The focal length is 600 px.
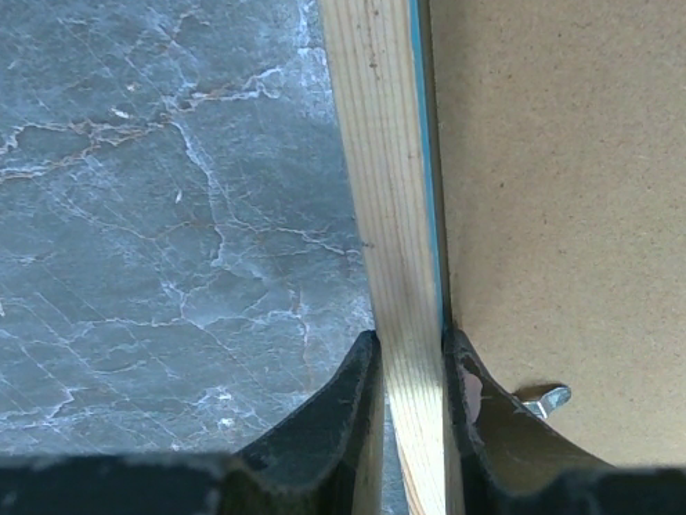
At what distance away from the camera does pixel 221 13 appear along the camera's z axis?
0.381 feet

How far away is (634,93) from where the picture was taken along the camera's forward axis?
109 millimetres

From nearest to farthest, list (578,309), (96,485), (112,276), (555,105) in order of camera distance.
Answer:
(96,485)
(555,105)
(578,309)
(112,276)

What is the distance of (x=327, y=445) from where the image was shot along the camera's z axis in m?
0.080

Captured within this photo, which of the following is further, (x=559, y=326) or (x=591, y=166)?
(x=559, y=326)

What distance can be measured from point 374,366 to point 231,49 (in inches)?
2.65

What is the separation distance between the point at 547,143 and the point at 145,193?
91 mm

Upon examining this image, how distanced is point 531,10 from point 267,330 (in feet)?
0.348

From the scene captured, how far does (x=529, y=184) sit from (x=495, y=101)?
0.020 meters

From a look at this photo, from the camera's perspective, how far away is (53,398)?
0.665 ft

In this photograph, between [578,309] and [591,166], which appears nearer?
[591,166]

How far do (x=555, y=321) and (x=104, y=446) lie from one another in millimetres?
161

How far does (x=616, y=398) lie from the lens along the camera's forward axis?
161mm

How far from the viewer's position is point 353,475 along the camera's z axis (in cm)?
6.8

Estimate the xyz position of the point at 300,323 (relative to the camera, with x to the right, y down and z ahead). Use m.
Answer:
(-0.011, 0.018, 0.165)

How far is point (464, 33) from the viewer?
0.355ft

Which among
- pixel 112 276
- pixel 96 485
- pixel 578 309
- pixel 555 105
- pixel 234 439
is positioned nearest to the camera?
pixel 96 485

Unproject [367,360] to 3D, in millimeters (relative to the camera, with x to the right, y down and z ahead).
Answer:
(5, 20, 118)

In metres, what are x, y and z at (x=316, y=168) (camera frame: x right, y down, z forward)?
(-0.005, -0.020, 0.134)

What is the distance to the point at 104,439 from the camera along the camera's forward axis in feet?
0.706

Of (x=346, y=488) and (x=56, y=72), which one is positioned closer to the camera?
(x=346, y=488)

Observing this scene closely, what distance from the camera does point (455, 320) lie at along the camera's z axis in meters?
0.152

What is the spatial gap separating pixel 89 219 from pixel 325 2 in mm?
82
